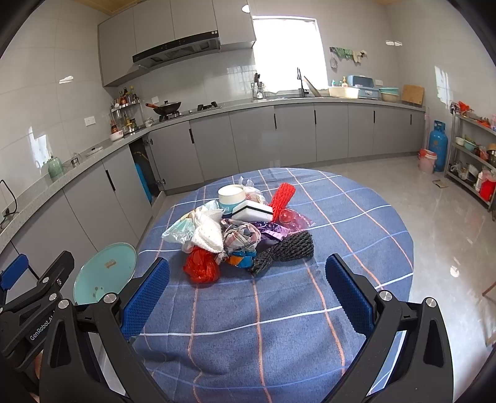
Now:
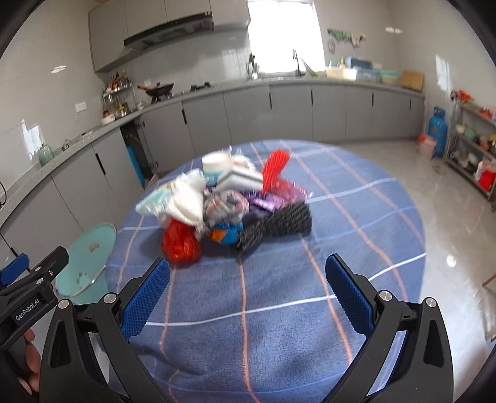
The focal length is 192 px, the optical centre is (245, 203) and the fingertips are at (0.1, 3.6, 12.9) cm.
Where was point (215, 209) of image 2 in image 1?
[234, 239]
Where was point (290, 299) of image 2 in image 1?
[295, 312]
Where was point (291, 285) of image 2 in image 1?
[295, 302]
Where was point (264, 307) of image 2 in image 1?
[275, 319]
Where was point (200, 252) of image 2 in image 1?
[219, 274]
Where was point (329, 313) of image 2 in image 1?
[326, 323]
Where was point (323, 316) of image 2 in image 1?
[321, 325]
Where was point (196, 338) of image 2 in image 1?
[219, 344]
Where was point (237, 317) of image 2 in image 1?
[253, 327]
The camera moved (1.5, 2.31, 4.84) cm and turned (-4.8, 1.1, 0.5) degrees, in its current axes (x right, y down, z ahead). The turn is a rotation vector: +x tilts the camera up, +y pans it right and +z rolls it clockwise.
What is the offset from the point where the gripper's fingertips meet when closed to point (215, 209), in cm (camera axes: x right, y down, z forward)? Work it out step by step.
Same point in image 1: (234, 239)
Lens distortion: small
With the camera's turn undone = (234, 239) rotated by (4.8, -1.1, -0.5) degrees = (231, 223)
Disparity in x = 231 - 215 = 16 px
Pixels from centre = 231 - 245 = -14 px
Depth = (focal length * move right - pixels from centre * move ahead) / disparity = (192 * 1.5 - (-14) * 4.84) / 16 = (288 - (-67.76)) / 16 = 355.76 / 16 = 22.2 cm
Right of the camera = (x - centre x) * depth / focal length = (215 - 245) * 22.2 / 192 = -3.5 cm
Down from the camera = (y - centre y) * depth / focal length = (209 - 203) * 22.2 / 192 = 0.7 cm
From the fingertips = (right, down, depth) - fingertips = (-3.5, 0.7, 22.2) - (0.1, 3.6, 12.9) = (-3.6, -2.9, 9.3) cm
If I closed now, would that point be between the fingertips? no
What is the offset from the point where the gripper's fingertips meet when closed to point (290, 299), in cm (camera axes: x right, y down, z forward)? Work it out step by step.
Same point in image 1: (295, 312)
Lens distortion: too large to triangulate
Estimated depth ~ 17.6 cm
Right of the camera ~ 4.6 cm
Down from the camera ~ 9.9 cm
From the fingertips = (right, down, depth) - fingertips = (4.6, 9.9, 17.6) - (0.1, 3.6, 12.9) = (4.5, 6.3, 4.7) cm
If I closed now, would that point be between the fingertips? no
